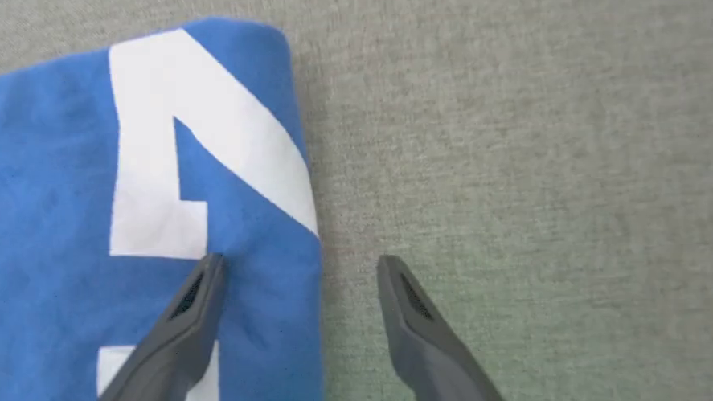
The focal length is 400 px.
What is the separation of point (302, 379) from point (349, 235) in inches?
1.63

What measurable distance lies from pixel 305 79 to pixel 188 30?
0.034 m

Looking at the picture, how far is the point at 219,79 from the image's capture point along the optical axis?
0.339 ft

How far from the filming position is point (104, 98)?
0.106m

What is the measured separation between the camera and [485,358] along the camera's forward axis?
0.106 m

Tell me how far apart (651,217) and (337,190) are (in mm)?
81

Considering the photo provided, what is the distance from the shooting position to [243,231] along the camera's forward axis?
101 millimetres

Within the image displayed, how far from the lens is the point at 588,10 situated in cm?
12.0

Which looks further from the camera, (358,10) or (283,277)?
(358,10)

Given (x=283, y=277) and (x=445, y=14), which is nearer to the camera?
(x=283, y=277)

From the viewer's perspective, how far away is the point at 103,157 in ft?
0.337

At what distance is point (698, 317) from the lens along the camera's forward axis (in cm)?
10.5

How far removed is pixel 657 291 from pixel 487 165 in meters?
0.053

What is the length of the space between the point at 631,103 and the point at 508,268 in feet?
0.176

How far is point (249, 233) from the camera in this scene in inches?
3.98

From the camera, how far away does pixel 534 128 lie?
0.114 meters

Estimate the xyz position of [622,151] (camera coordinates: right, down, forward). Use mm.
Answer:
(68, -12, 112)

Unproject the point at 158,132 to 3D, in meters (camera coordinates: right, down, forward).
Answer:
(-0.054, -0.019, 0.105)

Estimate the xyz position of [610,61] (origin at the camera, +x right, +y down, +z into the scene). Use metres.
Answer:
(0.067, -0.036, 0.117)

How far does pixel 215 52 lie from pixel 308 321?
0.074 m
